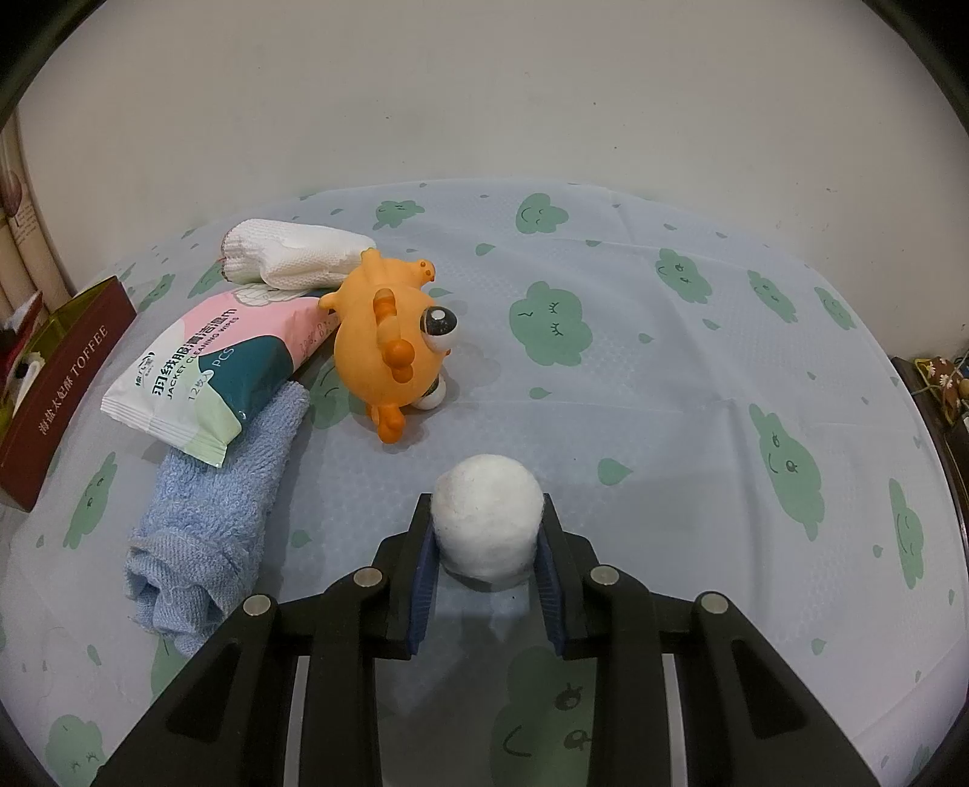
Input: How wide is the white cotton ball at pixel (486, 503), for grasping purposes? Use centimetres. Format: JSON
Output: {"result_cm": 2.9}
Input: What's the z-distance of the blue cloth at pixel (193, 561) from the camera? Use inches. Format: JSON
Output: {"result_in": 2.7}
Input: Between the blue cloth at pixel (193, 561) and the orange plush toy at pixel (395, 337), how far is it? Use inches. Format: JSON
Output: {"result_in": 3.5}
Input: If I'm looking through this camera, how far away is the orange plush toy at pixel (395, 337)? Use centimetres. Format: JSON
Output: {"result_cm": 11.3}
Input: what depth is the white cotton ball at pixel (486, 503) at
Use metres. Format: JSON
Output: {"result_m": 0.093}
